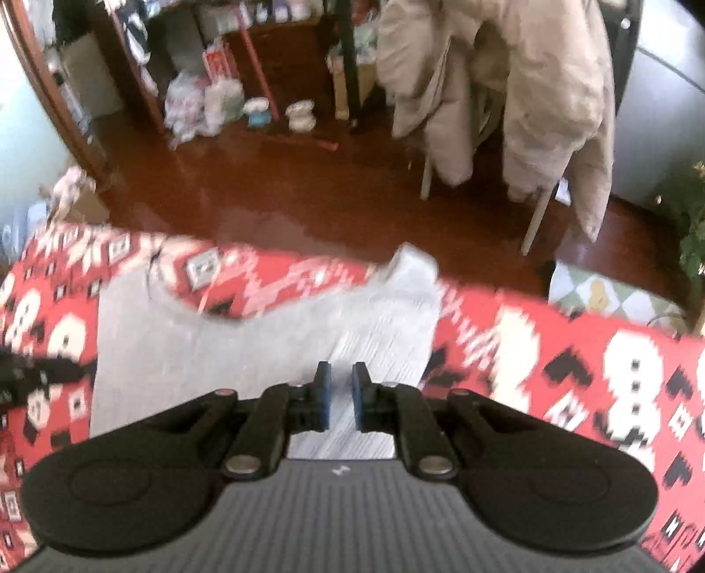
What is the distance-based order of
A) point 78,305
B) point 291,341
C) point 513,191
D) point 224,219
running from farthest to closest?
point 224,219 > point 513,191 > point 78,305 > point 291,341

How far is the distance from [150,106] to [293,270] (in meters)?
1.87

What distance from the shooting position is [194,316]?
22.6 cm

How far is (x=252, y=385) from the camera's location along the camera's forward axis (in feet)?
0.60

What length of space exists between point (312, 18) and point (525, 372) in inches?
55.17

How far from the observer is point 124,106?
78.85 inches

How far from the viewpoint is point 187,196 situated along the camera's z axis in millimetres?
1179

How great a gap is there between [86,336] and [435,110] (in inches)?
30.22

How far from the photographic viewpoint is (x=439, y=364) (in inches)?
7.88

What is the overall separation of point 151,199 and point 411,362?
140.8cm

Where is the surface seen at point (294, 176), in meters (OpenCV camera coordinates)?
(-0.167, -0.413, 1.140)

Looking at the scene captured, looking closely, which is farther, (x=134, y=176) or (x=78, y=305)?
(x=134, y=176)

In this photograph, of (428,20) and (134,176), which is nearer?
(428,20)

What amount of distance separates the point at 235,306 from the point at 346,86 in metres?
1.12

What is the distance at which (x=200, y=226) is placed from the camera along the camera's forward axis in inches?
42.23

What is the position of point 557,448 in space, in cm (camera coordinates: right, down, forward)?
(4.5, 3.3, 5.1)

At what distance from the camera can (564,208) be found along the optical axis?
2.972ft

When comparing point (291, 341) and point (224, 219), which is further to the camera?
point (224, 219)

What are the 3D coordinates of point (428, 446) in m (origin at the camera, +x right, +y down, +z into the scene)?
(0.018, 0.032, 0.060)

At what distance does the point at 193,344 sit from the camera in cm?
20.7

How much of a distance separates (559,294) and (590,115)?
19.39 inches

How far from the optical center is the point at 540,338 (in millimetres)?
197

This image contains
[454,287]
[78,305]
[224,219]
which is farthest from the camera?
[224,219]
